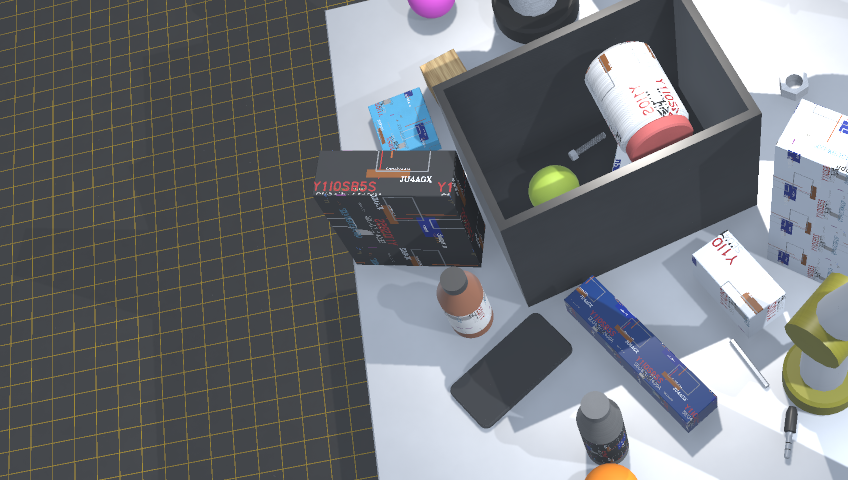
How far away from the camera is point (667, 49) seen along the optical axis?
5.033 ft

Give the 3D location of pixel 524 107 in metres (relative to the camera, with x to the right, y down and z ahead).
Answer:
(0.120, -0.158, 1.526)

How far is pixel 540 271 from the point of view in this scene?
1466 mm

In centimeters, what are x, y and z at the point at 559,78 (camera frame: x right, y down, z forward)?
(15.9, -18.9, 150.0)

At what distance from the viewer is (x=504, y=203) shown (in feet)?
5.25

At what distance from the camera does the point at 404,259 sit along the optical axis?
157.8 centimetres

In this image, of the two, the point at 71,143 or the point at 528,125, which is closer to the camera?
the point at 528,125

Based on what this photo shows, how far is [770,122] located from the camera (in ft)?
5.16

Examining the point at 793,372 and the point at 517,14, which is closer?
the point at 793,372

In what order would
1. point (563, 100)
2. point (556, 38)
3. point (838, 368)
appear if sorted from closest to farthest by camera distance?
1. point (838, 368)
2. point (556, 38)
3. point (563, 100)

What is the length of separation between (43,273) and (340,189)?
1.25 meters

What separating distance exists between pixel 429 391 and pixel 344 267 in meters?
0.86

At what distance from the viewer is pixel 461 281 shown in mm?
1437

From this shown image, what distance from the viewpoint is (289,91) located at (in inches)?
100.41

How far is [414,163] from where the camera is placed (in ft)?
4.67

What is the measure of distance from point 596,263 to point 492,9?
42.1 centimetres

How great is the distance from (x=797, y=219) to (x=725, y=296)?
0.423 feet

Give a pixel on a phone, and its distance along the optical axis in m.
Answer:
(511,370), 1.503 m
